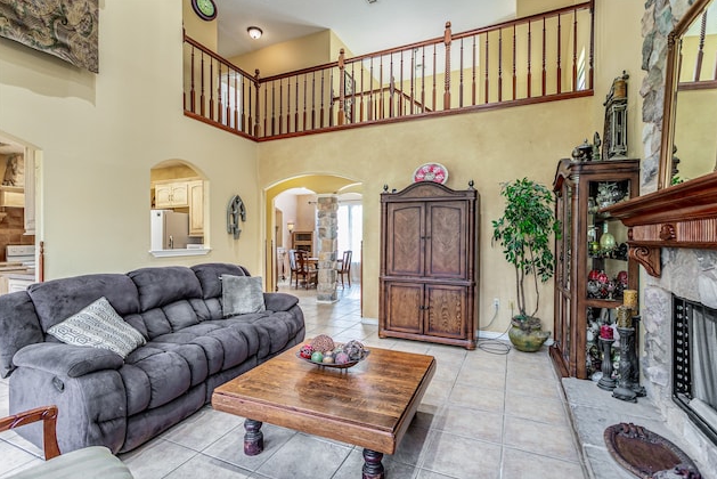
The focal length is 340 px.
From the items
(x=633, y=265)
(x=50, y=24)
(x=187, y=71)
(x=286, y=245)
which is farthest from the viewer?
(x=286, y=245)

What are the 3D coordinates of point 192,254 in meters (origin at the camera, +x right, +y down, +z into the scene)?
(-2.22, 0.21, 4.52)

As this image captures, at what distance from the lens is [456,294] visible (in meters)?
3.90

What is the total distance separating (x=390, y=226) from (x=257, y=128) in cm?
315

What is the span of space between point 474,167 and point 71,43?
4.42 metres

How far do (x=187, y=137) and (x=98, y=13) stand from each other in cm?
144

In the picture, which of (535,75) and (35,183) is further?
(535,75)

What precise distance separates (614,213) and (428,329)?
2.38 meters

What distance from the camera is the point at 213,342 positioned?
8.32 ft

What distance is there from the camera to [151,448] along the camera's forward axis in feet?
6.63

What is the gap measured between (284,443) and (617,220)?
121 inches

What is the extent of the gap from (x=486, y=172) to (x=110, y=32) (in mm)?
4506

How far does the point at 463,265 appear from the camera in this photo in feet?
12.7

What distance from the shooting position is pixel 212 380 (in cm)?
250

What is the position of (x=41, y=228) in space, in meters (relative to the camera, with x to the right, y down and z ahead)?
(-2.88, -0.10, 3.09)

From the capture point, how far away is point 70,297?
2.36m

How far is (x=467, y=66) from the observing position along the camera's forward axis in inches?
317

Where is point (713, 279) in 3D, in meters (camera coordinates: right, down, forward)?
(1.57, 0.18, 1.49)

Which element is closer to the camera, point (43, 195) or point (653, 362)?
point (653, 362)

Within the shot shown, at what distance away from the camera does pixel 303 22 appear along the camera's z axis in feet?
20.1

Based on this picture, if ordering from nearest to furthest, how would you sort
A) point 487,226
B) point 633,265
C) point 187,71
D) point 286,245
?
point 633,265 → point 487,226 → point 187,71 → point 286,245

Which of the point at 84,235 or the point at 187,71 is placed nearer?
the point at 84,235

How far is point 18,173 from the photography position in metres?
5.32
